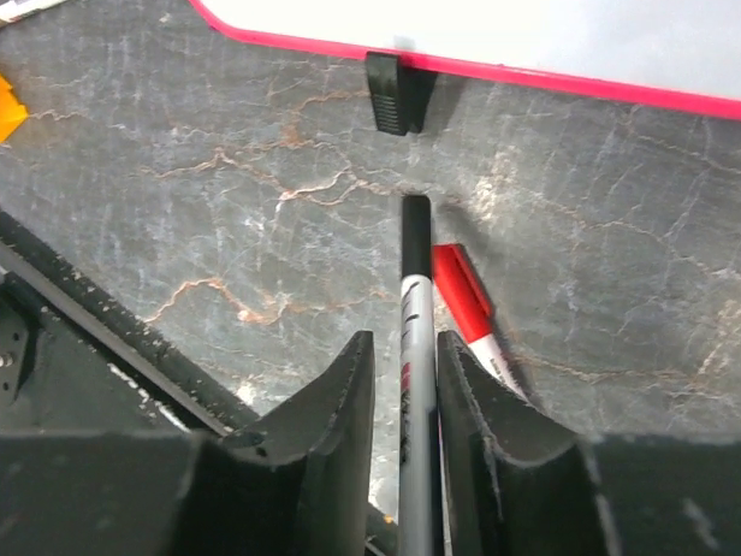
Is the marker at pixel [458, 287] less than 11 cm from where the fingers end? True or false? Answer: True.
